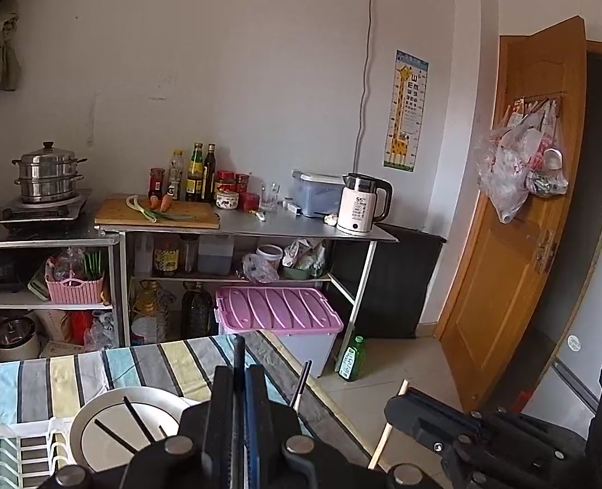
Which one is more distant from the lens: the spot at pixel 359,186 or the spot at pixel 177,299?

The spot at pixel 177,299

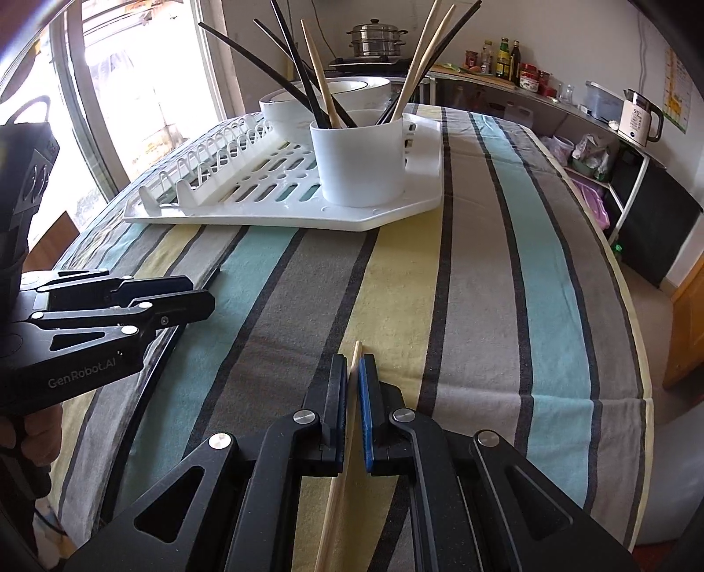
Which one is more distant from the lens: the spot at pixel 226,277 or the spot at pixel 458,320?

The spot at pixel 226,277

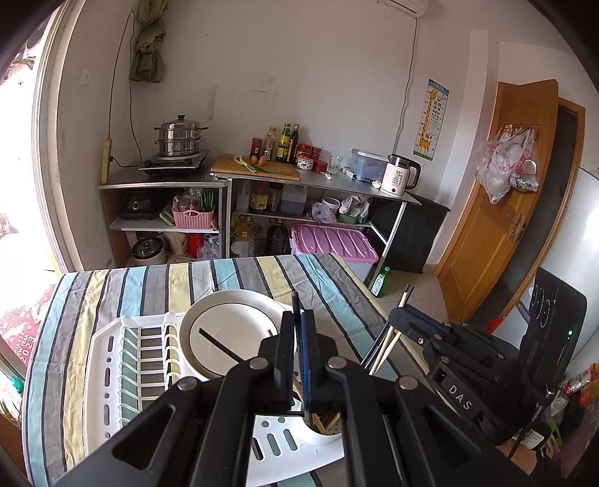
Which one is more distant from the lens: the spot at pixel 443,105 or the spot at pixel 252,390?

The spot at pixel 443,105

